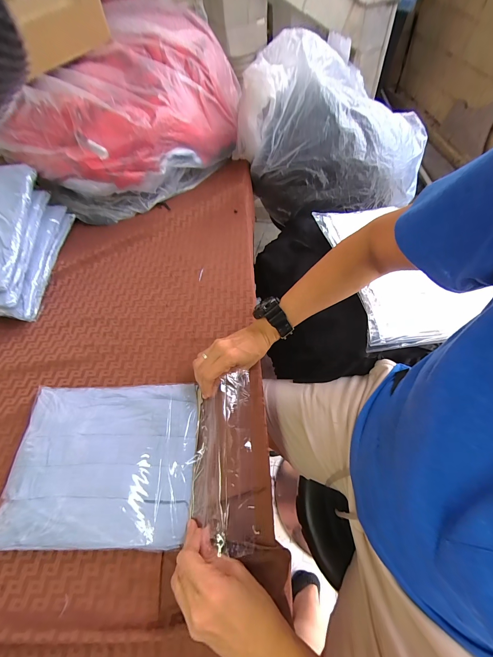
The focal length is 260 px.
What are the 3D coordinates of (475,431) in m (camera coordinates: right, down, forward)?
(0.188, 0.085, 0.209)

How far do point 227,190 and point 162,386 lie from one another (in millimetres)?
525

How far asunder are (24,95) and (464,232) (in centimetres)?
70.8

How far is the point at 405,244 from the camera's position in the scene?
0.941 ft

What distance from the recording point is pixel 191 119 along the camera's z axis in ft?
1.895

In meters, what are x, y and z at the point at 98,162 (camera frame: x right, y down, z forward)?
(-0.278, -0.309, 0.511)

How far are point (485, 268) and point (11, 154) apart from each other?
800 millimetres

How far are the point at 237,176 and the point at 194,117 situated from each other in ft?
0.523

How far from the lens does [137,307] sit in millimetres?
534

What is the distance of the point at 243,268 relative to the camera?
1.857 feet

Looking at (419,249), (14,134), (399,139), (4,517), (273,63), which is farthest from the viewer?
(399,139)

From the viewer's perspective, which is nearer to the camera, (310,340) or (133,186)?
(310,340)

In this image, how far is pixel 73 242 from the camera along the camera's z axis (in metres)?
0.629

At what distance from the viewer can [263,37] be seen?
0.916 m

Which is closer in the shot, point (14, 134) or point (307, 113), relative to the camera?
point (14, 134)

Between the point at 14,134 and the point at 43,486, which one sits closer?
the point at 43,486

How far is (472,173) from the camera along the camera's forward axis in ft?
0.710

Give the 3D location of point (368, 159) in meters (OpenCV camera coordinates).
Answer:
(0.290, -0.399, 0.633)

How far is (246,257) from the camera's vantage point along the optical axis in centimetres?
57.8

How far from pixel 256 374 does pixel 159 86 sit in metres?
0.590

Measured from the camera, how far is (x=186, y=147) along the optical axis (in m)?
0.594

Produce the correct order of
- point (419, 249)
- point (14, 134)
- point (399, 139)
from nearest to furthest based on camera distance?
1. point (419, 249)
2. point (14, 134)
3. point (399, 139)

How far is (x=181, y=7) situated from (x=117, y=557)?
1099 millimetres
